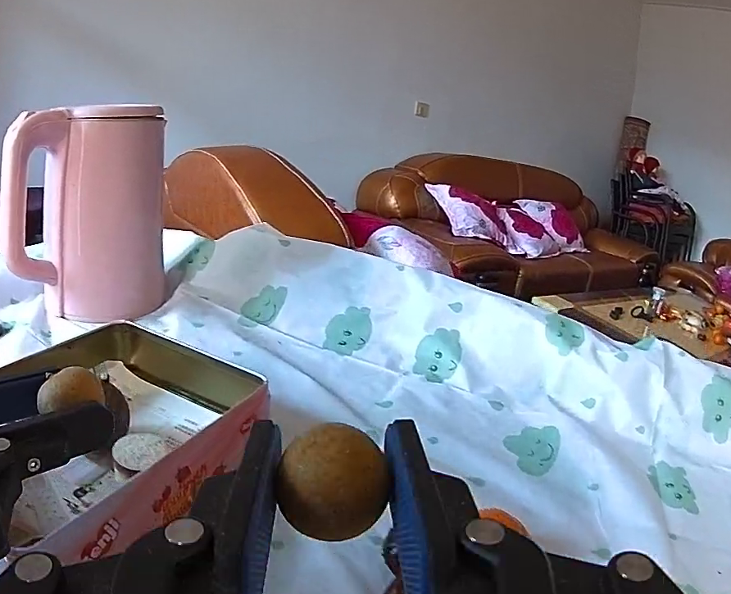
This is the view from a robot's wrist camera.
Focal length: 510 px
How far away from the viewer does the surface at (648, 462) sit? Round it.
36 cm
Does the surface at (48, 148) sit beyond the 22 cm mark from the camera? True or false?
true
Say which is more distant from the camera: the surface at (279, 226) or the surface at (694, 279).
the surface at (694, 279)
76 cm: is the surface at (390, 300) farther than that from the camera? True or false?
false
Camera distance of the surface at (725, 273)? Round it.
283 cm
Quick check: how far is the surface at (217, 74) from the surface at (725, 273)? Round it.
341 cm
